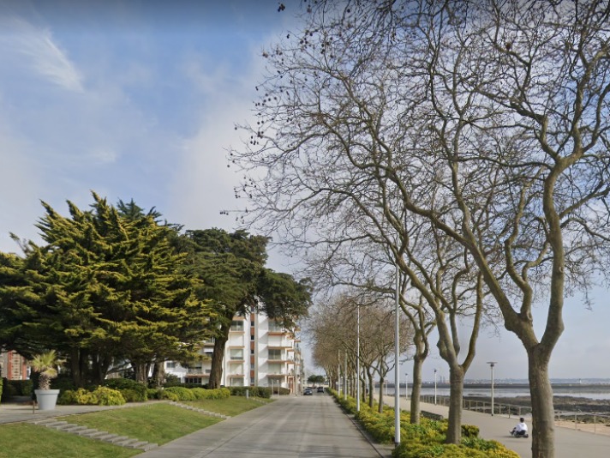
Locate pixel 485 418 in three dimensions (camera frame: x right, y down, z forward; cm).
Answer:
(1305, 1367, 5183)

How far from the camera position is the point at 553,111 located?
13.2 metres

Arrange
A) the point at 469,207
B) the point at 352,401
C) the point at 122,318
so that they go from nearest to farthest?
the point at 469,207
the point at 122,318
the point at 352,401

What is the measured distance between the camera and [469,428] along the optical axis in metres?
27.6

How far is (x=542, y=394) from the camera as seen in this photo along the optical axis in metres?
12.4

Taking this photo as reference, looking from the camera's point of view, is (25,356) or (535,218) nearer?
(535,218)

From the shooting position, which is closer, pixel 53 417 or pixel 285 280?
pixel 53 417

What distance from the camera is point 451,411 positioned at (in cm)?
2073

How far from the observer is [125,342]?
41.6m

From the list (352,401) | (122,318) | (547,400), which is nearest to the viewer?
(547,400)

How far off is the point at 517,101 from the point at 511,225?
541cm

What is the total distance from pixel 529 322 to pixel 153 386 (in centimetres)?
4215

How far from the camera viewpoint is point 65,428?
25265 millimetres

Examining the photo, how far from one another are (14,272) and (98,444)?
738 inches

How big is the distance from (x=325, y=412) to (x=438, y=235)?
119 ft

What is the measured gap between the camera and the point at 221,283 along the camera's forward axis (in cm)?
5152

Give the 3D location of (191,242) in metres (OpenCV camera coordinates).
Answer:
(-8.99, 1.05, 56.85)

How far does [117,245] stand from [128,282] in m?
2.22

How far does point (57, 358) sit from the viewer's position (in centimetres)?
4562

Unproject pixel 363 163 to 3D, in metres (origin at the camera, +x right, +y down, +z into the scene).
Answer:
(1.36, -1.52, 16.59)

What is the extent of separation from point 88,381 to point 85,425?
19673mm

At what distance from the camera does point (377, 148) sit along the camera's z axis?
53.9 ft

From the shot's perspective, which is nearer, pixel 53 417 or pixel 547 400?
pixel 547 400
